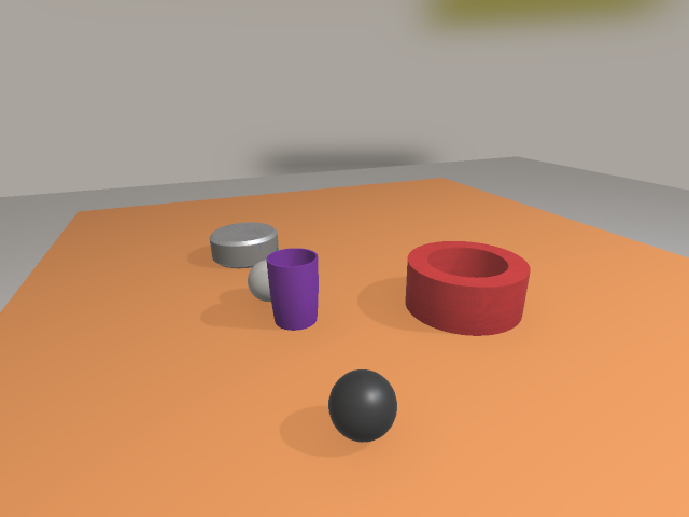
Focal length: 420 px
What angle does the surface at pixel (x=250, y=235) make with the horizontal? Around 1°
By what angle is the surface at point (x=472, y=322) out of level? Around 90°
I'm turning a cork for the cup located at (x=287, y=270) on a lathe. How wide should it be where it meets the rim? Around 4.2 cm
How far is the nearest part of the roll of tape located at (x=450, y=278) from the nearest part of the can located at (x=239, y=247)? Around 18.3 cm
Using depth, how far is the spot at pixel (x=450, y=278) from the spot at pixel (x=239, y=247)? Around 25.6 cm
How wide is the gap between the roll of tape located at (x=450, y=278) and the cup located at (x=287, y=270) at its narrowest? Around 8.7 cm
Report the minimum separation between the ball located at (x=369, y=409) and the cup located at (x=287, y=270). Around 10.9 cm
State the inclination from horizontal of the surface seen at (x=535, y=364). Around 0°
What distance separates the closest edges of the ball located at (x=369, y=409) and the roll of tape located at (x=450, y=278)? Around 12.0 cm
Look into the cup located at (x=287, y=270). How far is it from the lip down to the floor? Around 5.7 cm
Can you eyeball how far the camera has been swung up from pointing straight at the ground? Around 68°
